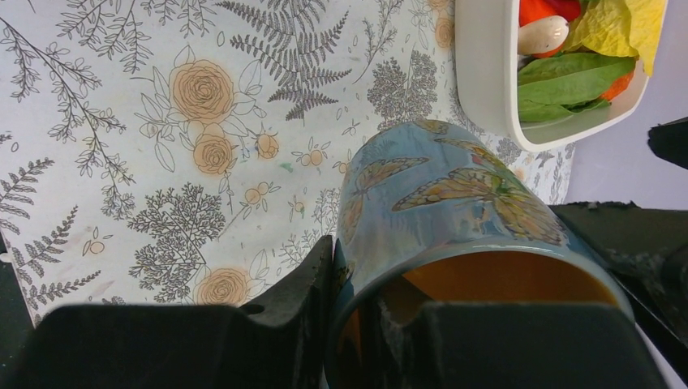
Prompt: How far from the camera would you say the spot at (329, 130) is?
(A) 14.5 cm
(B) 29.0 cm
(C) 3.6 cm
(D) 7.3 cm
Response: B

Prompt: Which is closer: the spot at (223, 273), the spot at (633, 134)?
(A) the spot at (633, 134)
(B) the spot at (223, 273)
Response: B

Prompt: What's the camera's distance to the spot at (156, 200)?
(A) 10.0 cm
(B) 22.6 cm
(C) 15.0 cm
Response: B

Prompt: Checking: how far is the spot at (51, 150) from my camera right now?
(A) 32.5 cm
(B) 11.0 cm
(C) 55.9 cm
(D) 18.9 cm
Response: D

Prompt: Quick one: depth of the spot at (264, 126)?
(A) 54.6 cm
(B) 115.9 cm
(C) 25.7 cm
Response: C

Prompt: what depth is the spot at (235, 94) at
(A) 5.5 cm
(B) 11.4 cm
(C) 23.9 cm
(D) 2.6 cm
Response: C

